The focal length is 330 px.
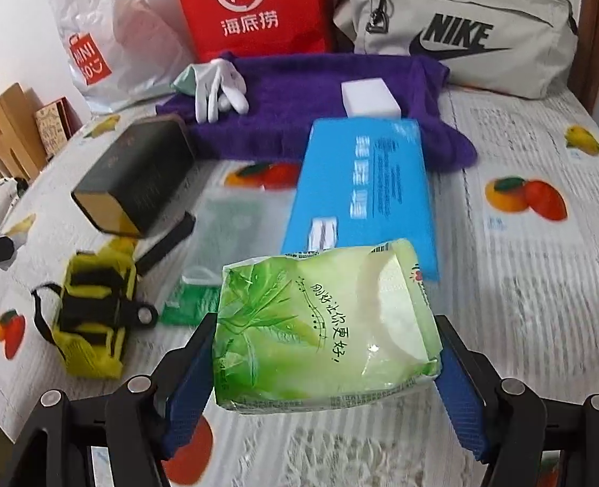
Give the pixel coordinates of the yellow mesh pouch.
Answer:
(93, 325)

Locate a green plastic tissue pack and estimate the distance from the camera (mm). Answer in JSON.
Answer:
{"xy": [325, 325], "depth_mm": 96}

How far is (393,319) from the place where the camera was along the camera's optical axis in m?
0.09

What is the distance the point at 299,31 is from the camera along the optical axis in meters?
0.42

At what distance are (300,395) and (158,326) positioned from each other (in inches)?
6.89

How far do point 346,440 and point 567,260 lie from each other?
209mm

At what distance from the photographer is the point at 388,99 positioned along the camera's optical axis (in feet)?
1.02

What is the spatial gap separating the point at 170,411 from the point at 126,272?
20.5 centimetres

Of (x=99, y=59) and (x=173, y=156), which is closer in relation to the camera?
(x=173, y=156)

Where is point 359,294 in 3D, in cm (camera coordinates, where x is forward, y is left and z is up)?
(9.9, -1.8, -1.6)

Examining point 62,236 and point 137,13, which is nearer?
point 62,236

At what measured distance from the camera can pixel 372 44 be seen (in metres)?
0.39

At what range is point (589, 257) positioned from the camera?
0.19m

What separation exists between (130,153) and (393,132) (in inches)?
9.28

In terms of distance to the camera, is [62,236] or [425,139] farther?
[62,236]

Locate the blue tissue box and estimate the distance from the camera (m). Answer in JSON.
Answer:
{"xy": [362, 190], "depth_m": 0.194}

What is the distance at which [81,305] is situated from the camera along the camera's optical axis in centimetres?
22.0

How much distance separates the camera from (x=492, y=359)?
167 millimetres

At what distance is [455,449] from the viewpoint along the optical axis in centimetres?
14.1

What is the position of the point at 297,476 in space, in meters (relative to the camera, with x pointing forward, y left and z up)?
(0.150, 0.004, -0.129)

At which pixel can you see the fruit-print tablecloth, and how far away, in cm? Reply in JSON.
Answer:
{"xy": [587, 277], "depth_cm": 18.1}
